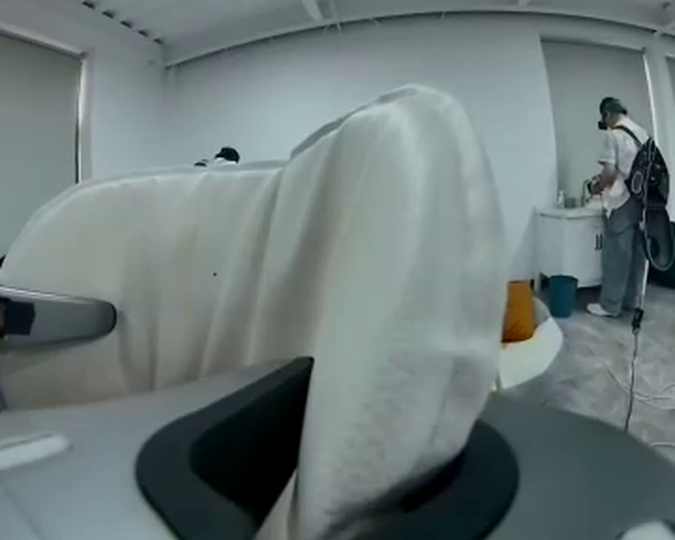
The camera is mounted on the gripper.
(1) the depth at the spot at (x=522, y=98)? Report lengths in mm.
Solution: Approx. 2023 millimeters
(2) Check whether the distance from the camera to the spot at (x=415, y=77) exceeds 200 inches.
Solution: No
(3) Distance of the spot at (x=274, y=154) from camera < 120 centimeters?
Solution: No
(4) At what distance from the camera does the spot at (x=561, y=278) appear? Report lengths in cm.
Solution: Approx. 192.0 centimeters
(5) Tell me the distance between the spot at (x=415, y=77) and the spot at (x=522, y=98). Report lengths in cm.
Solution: Approx. 101.9 centimeters
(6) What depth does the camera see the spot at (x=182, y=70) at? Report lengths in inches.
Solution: Approx. 100.7 inches
